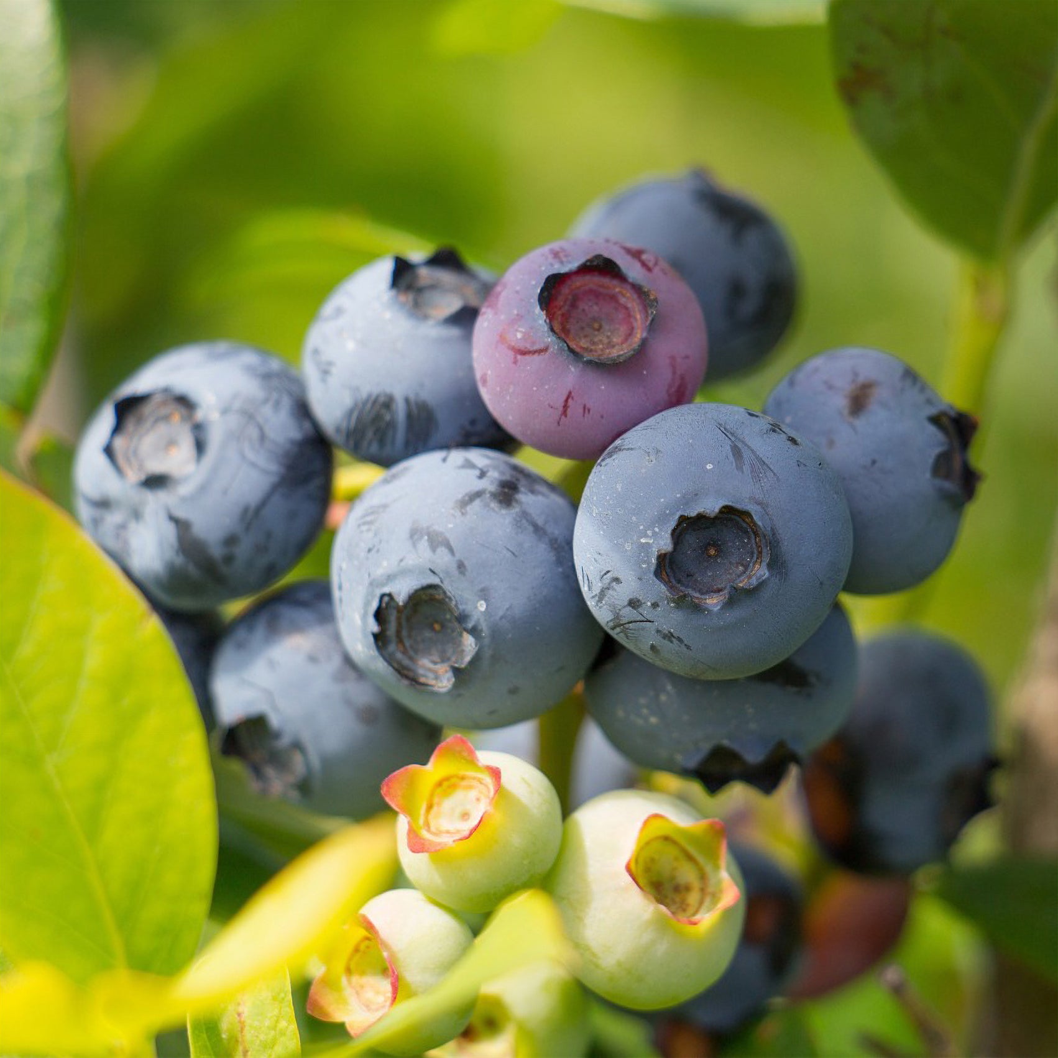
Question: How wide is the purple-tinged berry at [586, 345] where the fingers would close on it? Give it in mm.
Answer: 14 millimetres

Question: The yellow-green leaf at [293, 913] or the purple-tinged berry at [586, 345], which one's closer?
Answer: The yellow-green leaf

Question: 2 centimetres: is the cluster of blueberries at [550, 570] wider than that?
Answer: Yes

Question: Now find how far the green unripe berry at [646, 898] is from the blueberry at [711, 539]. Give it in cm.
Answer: 2.0 centimetres

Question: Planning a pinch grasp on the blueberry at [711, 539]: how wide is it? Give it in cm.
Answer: 1.5 centimetres

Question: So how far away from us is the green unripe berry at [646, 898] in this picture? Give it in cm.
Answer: 11.0 centimetres

